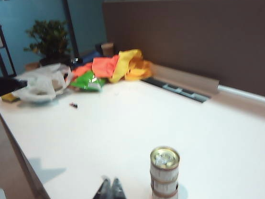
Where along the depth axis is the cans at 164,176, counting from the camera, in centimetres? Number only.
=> 39.0
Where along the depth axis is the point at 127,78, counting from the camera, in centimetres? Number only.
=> 102.2
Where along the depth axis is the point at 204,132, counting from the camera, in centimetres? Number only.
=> 62.5
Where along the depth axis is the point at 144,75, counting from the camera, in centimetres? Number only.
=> 103.5
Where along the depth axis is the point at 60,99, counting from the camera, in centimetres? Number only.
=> 90.3
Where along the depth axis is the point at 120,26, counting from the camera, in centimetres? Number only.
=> 113.1
